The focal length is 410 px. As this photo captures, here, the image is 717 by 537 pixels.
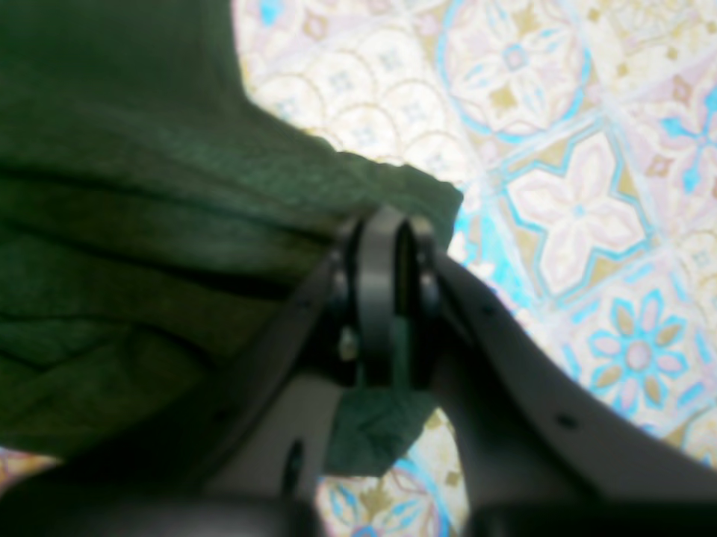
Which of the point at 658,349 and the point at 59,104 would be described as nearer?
the point at 59,104

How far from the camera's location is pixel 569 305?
8.62 inches

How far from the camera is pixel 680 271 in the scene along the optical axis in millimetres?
228

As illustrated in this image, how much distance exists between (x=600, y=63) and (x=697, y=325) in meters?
0.166

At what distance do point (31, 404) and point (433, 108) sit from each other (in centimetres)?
21.4

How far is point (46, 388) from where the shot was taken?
0.533ft

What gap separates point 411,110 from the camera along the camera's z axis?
0.208 meters

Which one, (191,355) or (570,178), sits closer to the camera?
(191,355)

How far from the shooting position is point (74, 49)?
169 millimetres

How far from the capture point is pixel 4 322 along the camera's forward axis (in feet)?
0.536

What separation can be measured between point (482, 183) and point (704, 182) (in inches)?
5.66

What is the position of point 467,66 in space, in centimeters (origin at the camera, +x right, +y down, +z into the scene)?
(5.8, -10.6, 21.1)

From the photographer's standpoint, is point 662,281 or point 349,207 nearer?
point 349,207

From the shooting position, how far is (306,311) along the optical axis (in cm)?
8.4

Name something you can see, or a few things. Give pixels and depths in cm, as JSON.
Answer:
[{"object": "shirt", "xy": [78, 224], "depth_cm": 16.9}]

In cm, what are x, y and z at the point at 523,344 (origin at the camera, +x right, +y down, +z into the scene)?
(2.9, 1.4, 7.1)

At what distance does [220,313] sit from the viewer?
175 millimetres

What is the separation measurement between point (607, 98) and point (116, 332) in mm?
271
